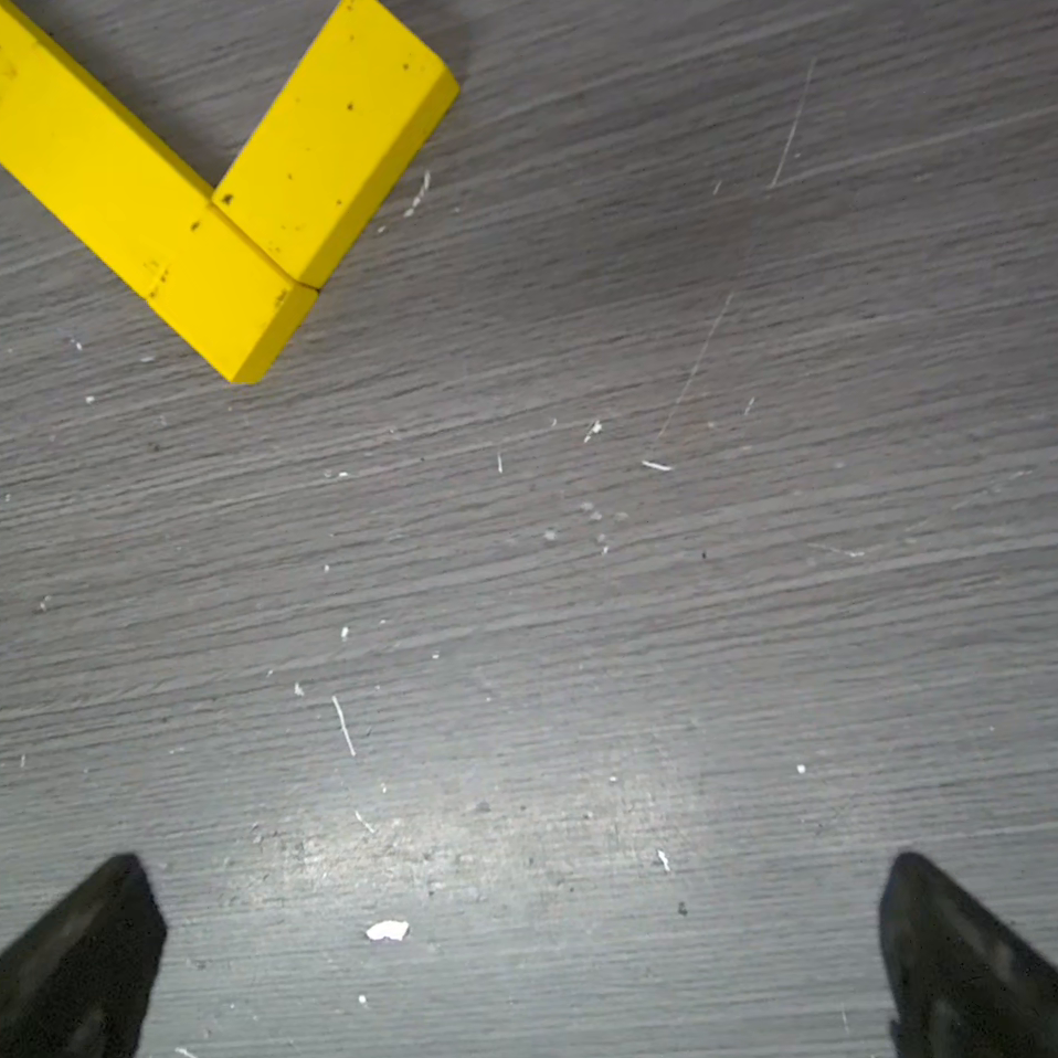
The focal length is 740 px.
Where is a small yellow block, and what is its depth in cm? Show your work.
Position in the image: (357, 112)
Edge pixels: (262, 247), (410, 33)
Size in the image = √((410 - 262)² + (247 - 33)²) = 260 px
Actual size ≈ 5.9 cm
Depth = focal length · actual size / size in the image = 740 · 5.9 / 260 = 16.8 cm
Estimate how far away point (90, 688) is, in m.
0.222
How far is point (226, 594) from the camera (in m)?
0.212
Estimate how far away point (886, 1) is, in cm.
16.9
